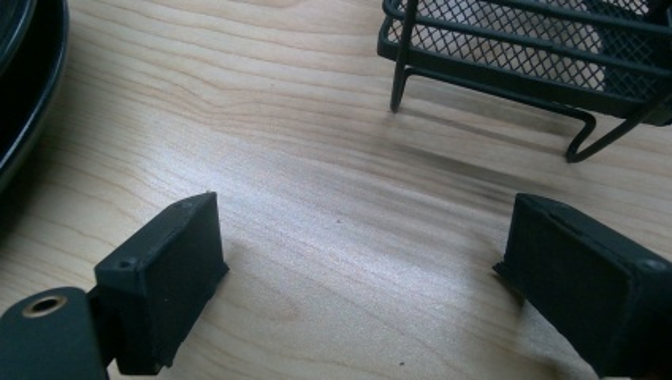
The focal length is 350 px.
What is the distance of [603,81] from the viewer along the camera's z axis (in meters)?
0.098

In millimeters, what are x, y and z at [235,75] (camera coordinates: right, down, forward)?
(-40, -46, 137)

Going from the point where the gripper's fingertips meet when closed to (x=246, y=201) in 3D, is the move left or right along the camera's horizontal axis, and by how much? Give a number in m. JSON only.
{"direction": "left", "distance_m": 0.037}

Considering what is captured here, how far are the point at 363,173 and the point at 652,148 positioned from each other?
10.2 cm

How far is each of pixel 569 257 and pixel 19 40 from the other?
0.473 feet

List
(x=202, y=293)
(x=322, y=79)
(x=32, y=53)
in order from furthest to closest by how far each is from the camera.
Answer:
(x=322, y=79), (x=32, y=53), (x=202, y=293)

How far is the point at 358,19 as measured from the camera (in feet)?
0.501

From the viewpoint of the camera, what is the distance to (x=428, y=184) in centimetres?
11.3

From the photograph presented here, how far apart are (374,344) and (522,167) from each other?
0.250ft

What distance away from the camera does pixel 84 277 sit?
99 mm

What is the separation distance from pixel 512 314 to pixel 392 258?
0.117ft

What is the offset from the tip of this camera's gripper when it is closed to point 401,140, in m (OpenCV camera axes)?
(0.015, -0.024, 0.009)

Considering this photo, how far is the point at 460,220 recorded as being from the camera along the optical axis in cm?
10.7

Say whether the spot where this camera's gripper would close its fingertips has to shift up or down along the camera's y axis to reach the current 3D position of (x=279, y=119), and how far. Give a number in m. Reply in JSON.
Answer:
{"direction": "up", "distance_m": 0.032}

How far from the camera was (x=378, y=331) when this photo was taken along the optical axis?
0.092 m

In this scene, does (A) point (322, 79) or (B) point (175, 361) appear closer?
(B) point (175, 361)

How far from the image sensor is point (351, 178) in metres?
0.114

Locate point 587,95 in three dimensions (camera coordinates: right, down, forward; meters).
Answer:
(0.066, -0.024, 0.089)

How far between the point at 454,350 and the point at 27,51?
0.146m

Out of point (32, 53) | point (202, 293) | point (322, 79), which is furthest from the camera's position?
point (322, 79)

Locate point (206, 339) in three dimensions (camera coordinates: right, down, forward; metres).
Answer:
(-0.034, 0.040, 0.091)

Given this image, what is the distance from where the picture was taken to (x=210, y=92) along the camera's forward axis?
0.435 ft

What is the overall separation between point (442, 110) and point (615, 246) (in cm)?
7.8

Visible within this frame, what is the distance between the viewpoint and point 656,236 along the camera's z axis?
104mm

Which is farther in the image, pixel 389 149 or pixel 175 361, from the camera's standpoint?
pixel 389 149

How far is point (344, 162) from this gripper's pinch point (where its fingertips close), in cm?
1.7
